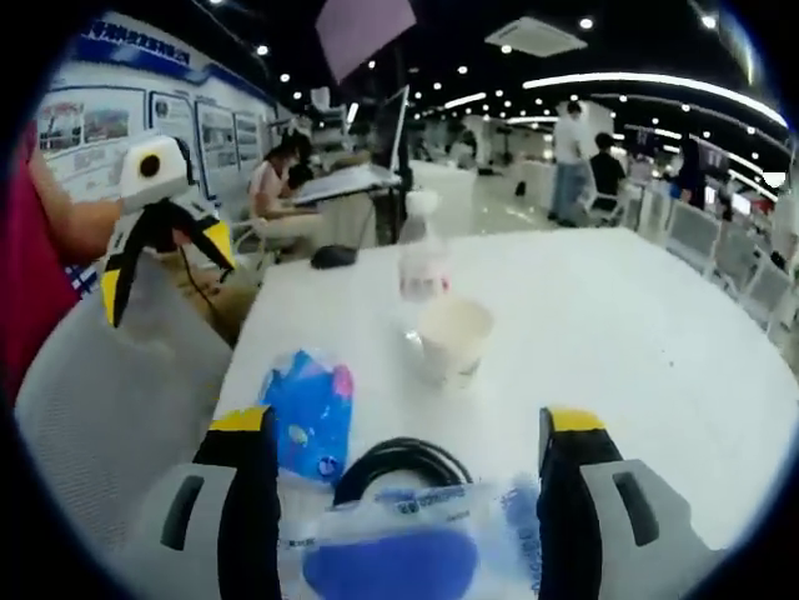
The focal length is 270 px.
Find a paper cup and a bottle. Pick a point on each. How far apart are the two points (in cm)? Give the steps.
Paper cup: pixel (456, 325), depth ≈ 22.8 cm
Bottle: pixel (422, 249), depth ≈ 26.3 cm
Difference in the image plane ≈ 7.7 cm
Depth difference = 26.3 - 22.8 = 3.5 cm
Distance = √(difference in the image plane² + depth difference²) = √(7.7² + 3.5²) = 8.5 cm
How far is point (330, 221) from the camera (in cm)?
165.9
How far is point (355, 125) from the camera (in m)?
4.025
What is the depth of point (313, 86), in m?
3.686
